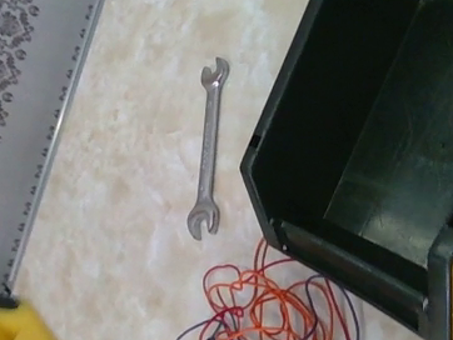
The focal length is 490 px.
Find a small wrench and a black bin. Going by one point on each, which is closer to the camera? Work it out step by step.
Small wrench: at (213, 79), depth ≈ 40.7 cm
Black bin: at (436, 33), depth ≈ 27.4 cm
Compare the depths: 27.4 < 40.7
Closer to the camera: black bin
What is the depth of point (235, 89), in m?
0.393
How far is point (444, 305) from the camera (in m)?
0.196
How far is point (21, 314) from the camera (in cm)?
14.0
